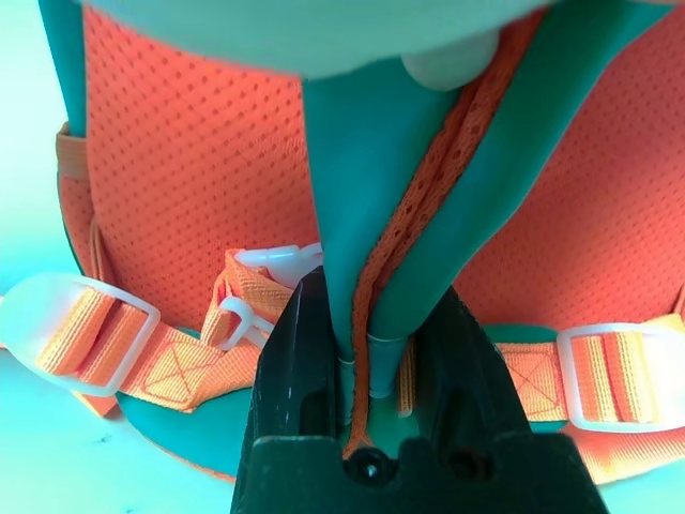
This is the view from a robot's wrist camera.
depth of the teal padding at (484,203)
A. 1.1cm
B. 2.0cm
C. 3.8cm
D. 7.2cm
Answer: D
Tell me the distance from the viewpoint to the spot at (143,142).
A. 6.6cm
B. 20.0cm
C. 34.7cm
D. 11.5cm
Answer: D
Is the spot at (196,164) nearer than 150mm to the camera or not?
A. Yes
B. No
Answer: A
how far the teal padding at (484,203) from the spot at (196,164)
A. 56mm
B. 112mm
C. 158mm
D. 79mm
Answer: D
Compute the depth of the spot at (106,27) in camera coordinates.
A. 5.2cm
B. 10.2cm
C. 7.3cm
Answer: B
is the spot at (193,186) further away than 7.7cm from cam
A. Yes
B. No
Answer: A
